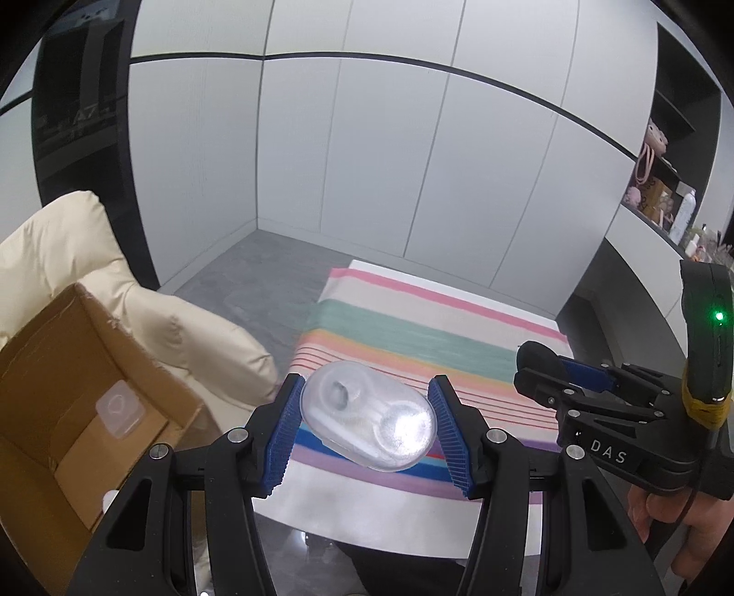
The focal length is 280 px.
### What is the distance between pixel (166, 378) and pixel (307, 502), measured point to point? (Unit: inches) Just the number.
8.3

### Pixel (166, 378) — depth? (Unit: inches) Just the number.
7.4

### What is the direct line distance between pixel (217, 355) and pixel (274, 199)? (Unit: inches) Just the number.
51.4

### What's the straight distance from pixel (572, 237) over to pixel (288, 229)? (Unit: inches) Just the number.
58.4

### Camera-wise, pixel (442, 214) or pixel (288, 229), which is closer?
pixel (442, 214)

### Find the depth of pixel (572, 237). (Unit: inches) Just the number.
39.7

